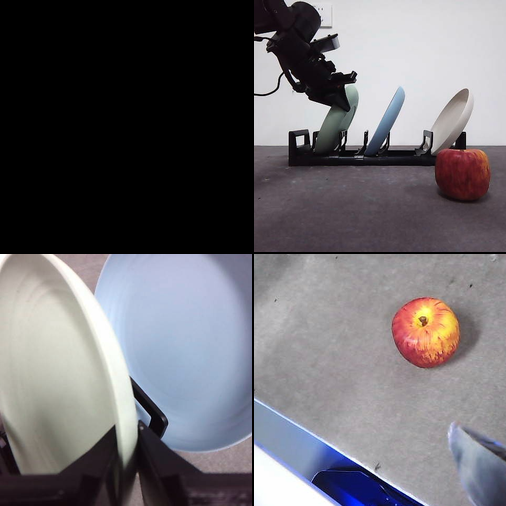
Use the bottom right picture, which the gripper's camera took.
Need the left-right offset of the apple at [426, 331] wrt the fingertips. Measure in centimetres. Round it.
8 right
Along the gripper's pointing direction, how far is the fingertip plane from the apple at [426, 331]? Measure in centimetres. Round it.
19
